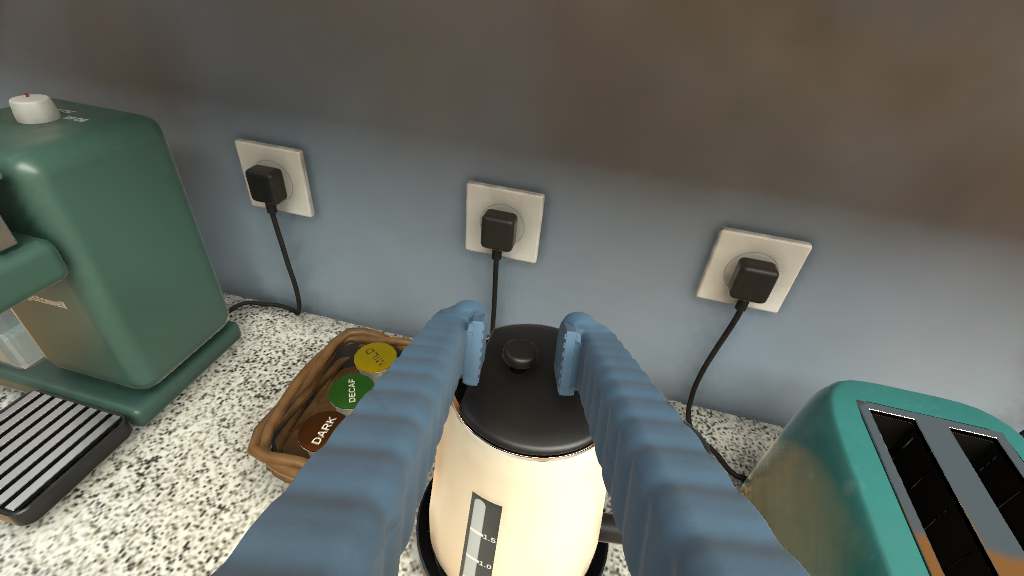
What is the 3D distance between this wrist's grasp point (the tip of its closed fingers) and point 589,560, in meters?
0.223

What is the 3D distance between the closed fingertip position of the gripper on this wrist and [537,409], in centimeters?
4.3

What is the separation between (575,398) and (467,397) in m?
0.071

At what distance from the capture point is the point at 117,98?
55.8 cm

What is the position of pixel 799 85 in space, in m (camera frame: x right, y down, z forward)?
(0.233, -0.164, 0.383)

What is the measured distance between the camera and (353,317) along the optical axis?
674 mm

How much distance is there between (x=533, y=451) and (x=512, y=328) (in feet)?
0.352

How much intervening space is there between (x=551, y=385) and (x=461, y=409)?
0.204 feet

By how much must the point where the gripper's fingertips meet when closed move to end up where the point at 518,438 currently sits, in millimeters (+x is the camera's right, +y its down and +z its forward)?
(-2, 55, -12)

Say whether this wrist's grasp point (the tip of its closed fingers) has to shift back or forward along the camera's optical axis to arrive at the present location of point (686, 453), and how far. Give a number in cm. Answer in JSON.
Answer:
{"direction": "back", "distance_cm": 17.3}

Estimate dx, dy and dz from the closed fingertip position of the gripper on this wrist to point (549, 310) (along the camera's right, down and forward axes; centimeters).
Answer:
(4.0, -0.9, 27.8)

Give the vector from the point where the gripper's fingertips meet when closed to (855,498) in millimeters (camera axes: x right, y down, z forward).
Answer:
(220, 102, 11)

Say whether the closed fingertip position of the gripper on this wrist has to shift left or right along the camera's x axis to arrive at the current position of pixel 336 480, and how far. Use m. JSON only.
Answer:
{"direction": "left", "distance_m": 0.042}

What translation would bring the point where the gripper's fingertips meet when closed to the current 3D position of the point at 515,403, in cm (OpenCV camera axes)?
(-0.4, 3.8, 0.5)

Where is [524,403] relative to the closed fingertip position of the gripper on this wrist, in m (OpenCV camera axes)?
(0.002, 0.038, 0.005)

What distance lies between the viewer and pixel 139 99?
551 millimetres

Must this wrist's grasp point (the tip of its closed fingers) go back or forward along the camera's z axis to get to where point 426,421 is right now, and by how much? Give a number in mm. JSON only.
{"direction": "back", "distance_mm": 162}

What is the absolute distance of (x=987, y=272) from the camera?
42.9cm

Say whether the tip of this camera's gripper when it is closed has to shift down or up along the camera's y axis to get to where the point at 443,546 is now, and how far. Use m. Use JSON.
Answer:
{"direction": "down", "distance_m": 0.173}

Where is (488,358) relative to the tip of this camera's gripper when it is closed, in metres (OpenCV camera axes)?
(-0.023, 0.014, 0.039)
